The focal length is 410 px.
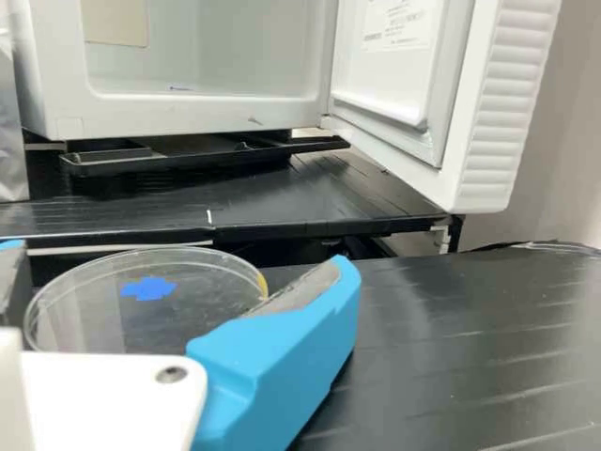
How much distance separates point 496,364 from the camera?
0.526ft

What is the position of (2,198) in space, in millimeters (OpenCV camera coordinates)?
(-223, -20, 306)

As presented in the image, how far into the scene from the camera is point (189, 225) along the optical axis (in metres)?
0.29

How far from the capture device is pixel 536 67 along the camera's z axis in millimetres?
210

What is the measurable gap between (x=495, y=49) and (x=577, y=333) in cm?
13.8

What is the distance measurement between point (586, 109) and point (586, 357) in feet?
0.70

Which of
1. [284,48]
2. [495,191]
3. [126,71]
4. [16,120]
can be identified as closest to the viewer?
[495,191]

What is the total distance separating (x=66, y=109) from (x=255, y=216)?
0.17 meters

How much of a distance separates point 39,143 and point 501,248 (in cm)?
40.5

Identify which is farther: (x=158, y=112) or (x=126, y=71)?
(x=126, y=71)

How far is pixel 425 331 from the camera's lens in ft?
0.58

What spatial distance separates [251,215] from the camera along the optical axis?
1.021 ft

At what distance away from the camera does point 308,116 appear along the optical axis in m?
0.51

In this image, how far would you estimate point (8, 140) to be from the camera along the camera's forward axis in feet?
0.97

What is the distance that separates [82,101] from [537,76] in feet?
1.05

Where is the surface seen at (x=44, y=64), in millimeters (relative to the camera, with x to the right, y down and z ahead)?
(-191, -119, 305)

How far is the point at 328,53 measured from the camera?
491mm

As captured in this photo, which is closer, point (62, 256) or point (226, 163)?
point (62, 256)

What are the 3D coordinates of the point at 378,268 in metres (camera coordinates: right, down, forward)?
(0.042, 0.024, 0.231)

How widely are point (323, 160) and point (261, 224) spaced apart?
8.59 inches

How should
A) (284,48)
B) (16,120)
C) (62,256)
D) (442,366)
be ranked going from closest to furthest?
(442,366), (62,256), (16,120), (284,48)

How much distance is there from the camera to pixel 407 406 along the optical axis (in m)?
0.14

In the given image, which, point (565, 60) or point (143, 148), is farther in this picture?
point (143, 148)
